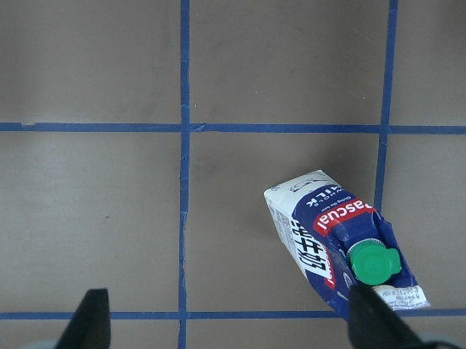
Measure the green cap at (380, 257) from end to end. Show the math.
Real size ~ 3.5 cm
Edge pixels: (353, 271), (396, 250)
Size in pixels = sqrt((396 - 353)**2 + (271 - 250)**2) = 48 px
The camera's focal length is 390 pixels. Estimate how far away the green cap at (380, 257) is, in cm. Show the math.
Distance = focal length * real size / size in pixels = 390 * 3.5 / 48 = 28.4 cm
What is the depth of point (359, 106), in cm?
46.4
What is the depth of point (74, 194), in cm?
47.1
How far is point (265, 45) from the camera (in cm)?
45.0
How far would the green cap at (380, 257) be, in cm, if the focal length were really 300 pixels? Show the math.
Distance = focal length * real size / size in pixels = 300 * 3.5 / 48 = 21.9 cm
